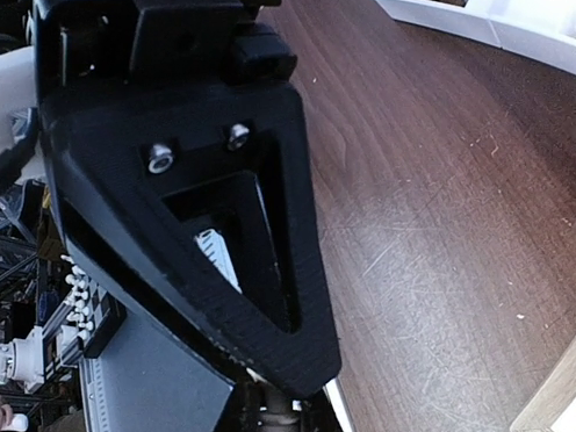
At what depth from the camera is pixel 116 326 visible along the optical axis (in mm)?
579

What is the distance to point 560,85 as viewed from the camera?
232mm

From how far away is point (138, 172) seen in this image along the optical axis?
3.03 inches

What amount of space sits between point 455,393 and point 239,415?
0.738 ft

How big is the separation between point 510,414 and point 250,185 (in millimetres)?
234

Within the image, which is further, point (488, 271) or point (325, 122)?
point (325, 122)

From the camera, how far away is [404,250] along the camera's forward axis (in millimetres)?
300

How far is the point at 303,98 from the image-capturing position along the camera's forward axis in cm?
41.9

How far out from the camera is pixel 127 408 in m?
0.521

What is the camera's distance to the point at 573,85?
225 mm

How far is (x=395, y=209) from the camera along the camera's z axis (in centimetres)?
31.4

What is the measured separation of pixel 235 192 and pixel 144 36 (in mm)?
55

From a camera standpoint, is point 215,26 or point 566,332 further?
point 566,332

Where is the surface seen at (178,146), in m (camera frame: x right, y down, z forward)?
(-0.024, -0.015, 0.084)

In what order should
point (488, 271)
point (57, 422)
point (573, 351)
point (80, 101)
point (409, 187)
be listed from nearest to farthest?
point (80, 101) < point (573, 351) < point (488, 271) < point (409, 187) < point (57, 422)

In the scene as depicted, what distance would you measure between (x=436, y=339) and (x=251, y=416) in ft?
0.735

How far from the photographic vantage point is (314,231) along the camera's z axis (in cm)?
9.8

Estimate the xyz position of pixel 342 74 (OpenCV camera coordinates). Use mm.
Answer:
(57, -145, 387)

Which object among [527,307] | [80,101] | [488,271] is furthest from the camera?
[488,271]

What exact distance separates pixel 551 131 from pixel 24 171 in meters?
0.302

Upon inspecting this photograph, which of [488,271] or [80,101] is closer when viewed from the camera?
[80,101]

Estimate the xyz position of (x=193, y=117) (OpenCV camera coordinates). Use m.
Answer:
(-0.022, -0.022, 0.086)

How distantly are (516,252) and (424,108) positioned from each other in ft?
0.471
